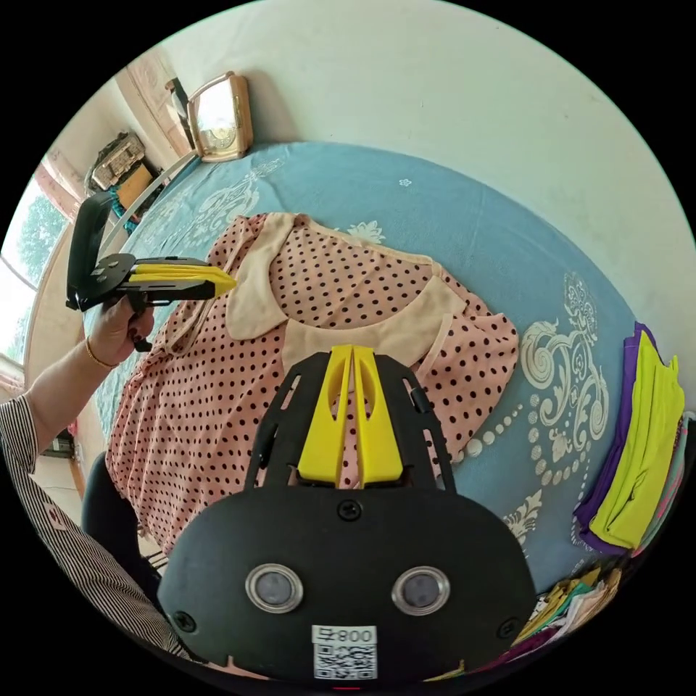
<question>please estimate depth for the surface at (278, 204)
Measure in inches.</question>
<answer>15.4 inches</answer>
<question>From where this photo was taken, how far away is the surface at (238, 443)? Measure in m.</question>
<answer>0.257 meters</answer>
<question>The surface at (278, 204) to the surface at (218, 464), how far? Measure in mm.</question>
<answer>551 millimeters</answer>
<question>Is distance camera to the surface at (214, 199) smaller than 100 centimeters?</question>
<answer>Yes</answer>
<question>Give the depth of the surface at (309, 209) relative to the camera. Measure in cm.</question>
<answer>37.1 centimeters</answer>
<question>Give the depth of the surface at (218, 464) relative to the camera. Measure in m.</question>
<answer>0.250 meters</answer>
